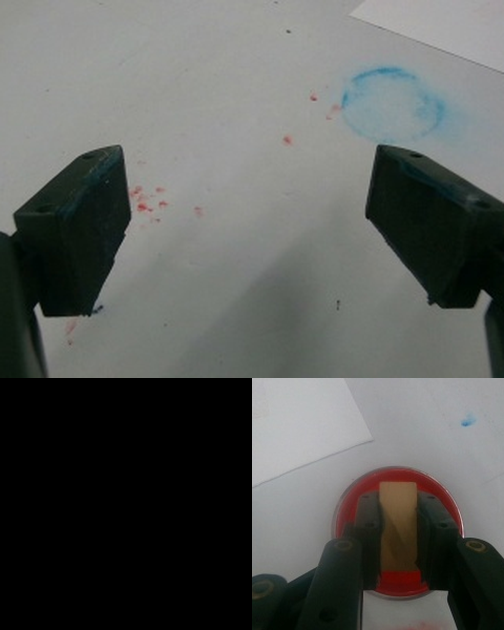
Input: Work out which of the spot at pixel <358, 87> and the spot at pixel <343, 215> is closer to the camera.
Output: The spot at pixel <343, 215>
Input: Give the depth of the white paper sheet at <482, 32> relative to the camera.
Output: About 7.3 inches
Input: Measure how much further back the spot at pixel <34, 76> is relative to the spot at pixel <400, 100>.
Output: About 2.4 inches
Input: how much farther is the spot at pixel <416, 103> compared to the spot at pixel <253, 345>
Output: About 1.8 inches
